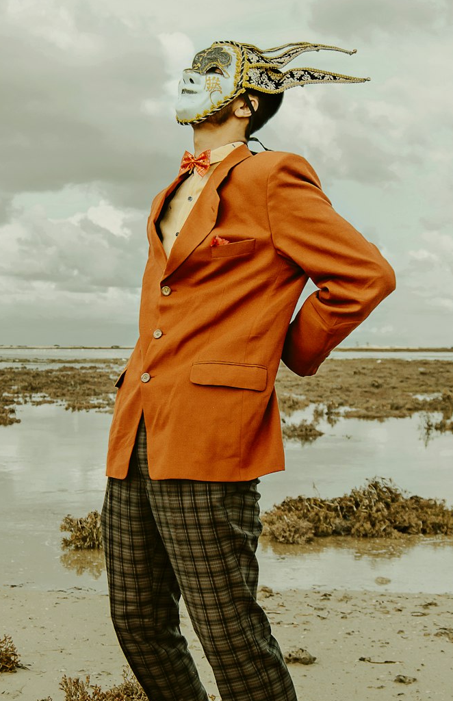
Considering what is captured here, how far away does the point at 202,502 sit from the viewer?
231 centimetres

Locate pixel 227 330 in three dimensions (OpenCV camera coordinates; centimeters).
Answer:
(0, -6, 237)

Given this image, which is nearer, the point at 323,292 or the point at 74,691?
the point at 323,292

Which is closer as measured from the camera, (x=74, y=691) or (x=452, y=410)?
(x=74, y=691)

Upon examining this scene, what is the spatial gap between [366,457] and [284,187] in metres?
13.1

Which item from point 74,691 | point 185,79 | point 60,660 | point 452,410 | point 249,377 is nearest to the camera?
point 249,377

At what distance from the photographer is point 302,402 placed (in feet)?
96.4

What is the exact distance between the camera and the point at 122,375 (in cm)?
267

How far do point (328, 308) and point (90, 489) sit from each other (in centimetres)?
983

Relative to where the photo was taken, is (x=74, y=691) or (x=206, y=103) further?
(x=74, y=691)

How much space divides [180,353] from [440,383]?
40371mm

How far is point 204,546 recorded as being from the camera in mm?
2311

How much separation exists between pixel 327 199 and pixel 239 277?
36 centimetres

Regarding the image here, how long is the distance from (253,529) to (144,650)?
0.57 meters

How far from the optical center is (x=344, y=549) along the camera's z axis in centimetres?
861

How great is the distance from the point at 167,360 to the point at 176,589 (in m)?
0.81

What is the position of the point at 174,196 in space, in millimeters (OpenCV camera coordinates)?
(-177, -528, 2733)

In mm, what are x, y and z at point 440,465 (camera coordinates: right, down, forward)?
(3845, 2062, 14096)

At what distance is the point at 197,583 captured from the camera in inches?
91.3

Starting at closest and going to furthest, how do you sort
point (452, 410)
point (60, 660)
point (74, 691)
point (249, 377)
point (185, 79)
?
1. point (249, 377)
2. point (185, 79)
3. point (74, 691)
4. point (60, 660)
5. point (452, 410)

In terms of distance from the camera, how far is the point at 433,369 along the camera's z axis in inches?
2309

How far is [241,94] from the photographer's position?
266 cm

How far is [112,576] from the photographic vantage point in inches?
100
